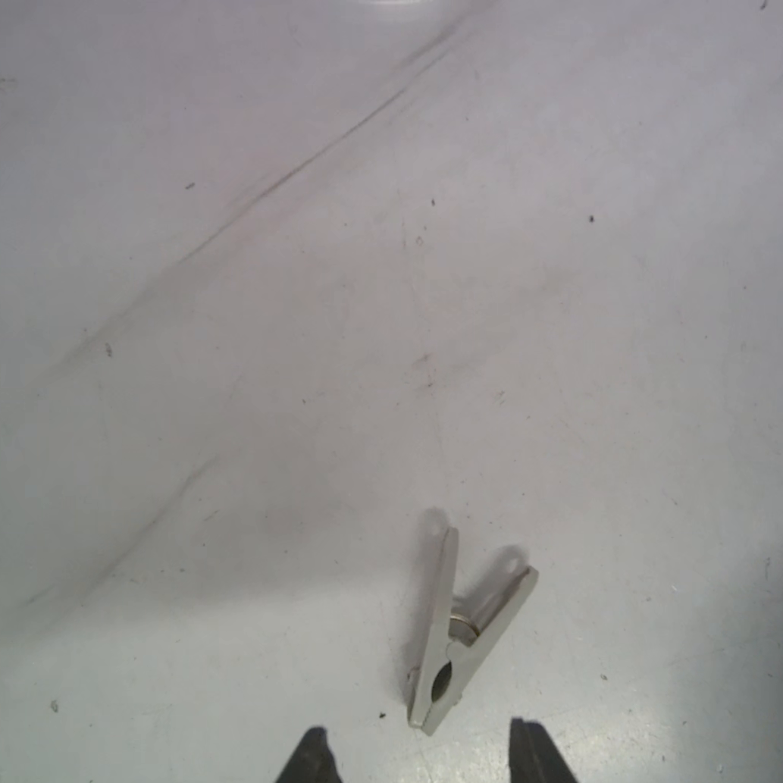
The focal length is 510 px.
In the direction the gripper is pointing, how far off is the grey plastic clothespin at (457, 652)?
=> ~5.1 cm
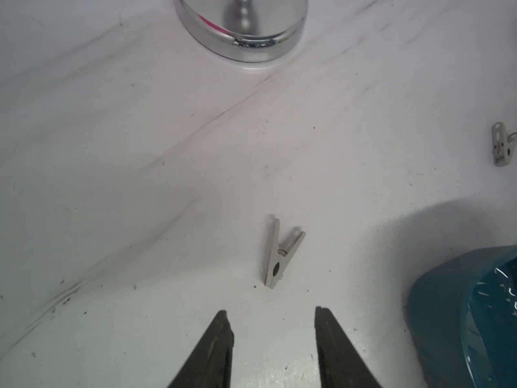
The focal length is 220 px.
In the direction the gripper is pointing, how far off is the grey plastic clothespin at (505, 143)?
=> ~21.7 cm
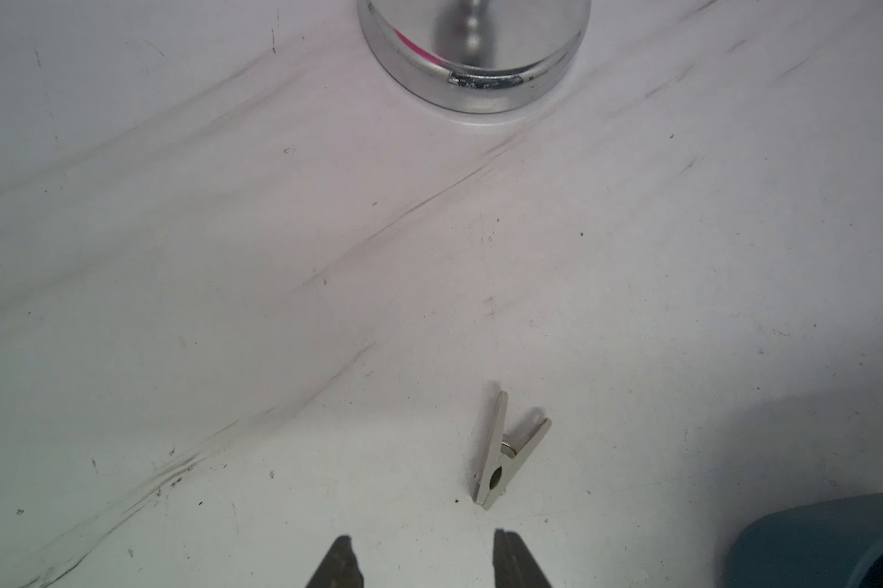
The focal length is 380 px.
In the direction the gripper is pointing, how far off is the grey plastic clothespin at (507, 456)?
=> ~8.5 cm
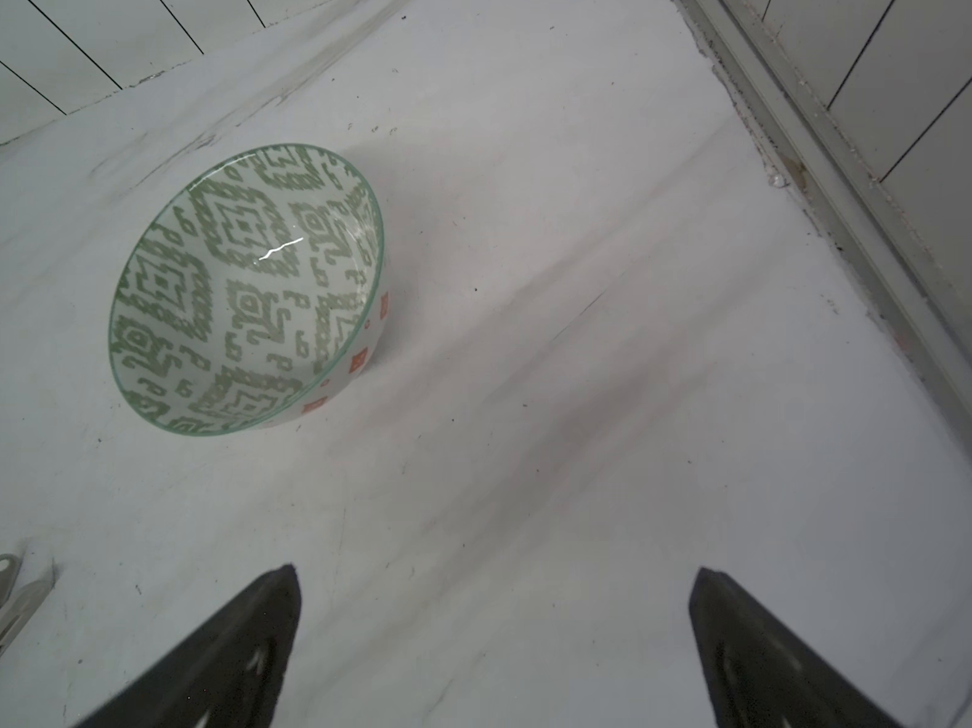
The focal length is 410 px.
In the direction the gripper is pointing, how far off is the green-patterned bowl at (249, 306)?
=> ~13.1 cm
